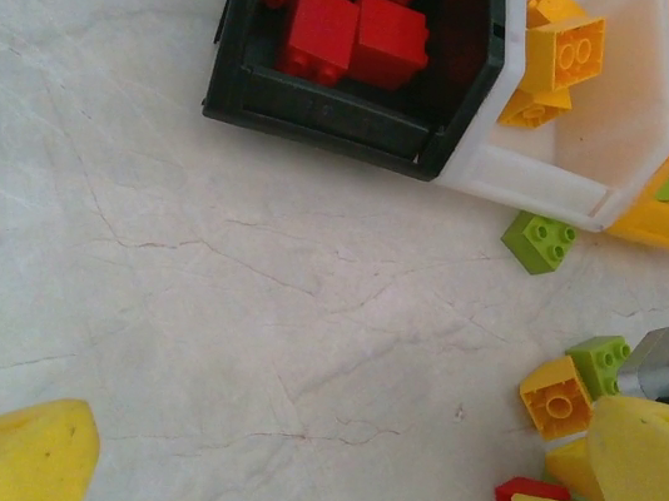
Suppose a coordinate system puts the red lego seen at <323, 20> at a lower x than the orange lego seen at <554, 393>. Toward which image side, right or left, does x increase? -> right
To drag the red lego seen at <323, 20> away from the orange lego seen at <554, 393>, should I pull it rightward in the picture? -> no
